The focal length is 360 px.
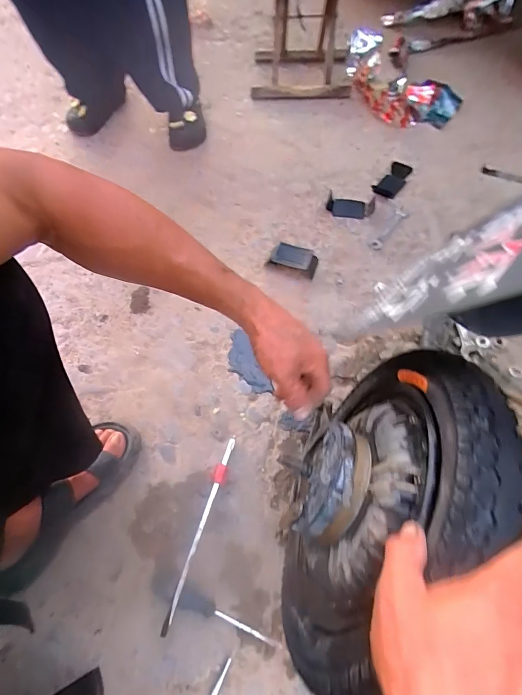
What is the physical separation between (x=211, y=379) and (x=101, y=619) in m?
0.40

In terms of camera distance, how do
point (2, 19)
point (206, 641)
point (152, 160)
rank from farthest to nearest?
point (2, 19), point (152, 160), point (206, 641)

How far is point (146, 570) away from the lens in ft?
1.70

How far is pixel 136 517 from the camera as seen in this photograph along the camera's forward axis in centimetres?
56.6

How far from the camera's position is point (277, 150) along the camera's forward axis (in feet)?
3.49

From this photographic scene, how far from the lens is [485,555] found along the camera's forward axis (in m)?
0.23

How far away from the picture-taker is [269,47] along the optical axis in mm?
1308

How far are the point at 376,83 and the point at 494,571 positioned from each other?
1.38 metres

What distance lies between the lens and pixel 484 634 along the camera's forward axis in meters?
0.20

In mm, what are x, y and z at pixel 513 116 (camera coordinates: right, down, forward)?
(675, -621, 1039)

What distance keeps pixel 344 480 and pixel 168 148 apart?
3.471 feet

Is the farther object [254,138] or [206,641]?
[254,138]

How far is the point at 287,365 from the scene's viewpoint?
38.3 centimetres

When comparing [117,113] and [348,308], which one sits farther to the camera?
[117,113]

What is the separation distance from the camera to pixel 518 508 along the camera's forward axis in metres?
0.25

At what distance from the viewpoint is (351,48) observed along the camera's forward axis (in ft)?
3.47

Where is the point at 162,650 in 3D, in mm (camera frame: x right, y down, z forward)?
(-135, 414, 473)

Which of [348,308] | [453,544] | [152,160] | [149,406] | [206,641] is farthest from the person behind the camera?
[152,160]

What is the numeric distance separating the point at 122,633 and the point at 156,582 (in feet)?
0.25

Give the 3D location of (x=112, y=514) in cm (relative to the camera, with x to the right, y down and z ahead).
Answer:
(-24.6, 27.7, 57.3)

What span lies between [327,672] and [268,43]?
167.2cm

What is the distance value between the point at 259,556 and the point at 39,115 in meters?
1.45

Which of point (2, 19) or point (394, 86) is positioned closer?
point (394, 86)
